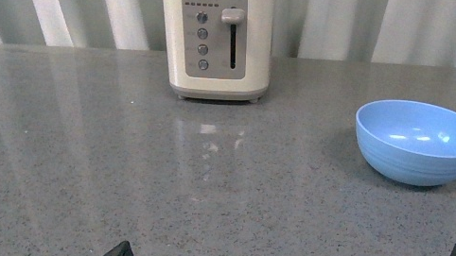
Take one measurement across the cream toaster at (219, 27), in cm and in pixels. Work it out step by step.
True size ≈ 14.1 cm
Endpoints: (165, 25), (271, 30)
Size in pixels = √((271 − 165)² + (30 − 25)²) = 106 px
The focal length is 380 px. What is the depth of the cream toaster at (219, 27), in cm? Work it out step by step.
Distance from the camera = focal length × true size ÷ size in pixels = 380 × 14.1 ÷ 106 = 50.5 cm
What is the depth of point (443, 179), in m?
0.359
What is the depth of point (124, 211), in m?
0.341
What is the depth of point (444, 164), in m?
0.342
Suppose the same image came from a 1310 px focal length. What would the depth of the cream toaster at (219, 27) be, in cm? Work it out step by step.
Distance from the camera = focal length × true size ÷ size in pixels = 1310 × 14.1 ÷ 106 = 174.3 cm
